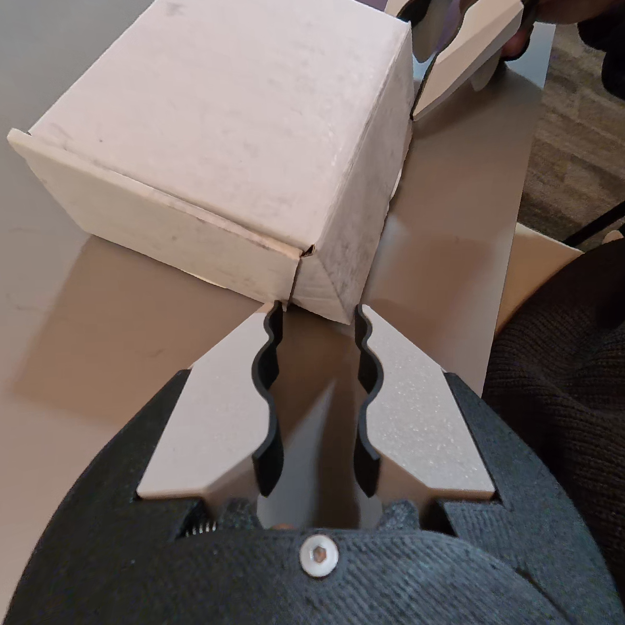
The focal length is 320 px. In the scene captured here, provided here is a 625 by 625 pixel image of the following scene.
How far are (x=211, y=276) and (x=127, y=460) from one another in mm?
100

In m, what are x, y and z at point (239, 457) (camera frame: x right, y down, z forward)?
(-0.016, 0.032, 0.067)

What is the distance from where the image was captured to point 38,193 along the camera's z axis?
169mm

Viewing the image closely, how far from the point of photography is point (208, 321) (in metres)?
0.159

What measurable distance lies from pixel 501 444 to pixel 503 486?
1.1 centimetres

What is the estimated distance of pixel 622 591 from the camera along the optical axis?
0.146 m

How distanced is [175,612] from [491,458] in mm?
64

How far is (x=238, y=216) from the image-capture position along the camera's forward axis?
115 mm

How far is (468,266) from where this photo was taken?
197 mm

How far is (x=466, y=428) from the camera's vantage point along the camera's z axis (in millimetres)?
73

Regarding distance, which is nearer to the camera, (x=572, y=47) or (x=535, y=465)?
(x=535, y=465)

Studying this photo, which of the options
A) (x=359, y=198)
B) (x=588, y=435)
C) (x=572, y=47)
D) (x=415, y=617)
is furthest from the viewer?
(x=572, y=47)

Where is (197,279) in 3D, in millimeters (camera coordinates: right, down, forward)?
(-58, -16, 166)

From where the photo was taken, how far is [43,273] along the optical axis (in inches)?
6.10

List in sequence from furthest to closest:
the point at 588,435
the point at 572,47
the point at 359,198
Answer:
1. the point at 572,47
2. the point at 588,435
3. the point at 359,198

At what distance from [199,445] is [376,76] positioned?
0.162 metres

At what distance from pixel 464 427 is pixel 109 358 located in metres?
0.146

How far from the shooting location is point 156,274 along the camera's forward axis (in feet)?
0.536

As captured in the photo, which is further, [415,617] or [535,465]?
[535,465]

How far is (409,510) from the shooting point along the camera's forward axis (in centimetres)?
5.6

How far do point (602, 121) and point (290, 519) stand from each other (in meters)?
2.225

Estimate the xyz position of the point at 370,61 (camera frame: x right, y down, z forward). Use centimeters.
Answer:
(2.6, -11.0, 15.0)

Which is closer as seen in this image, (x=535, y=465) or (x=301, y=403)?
(x=535, y=465)
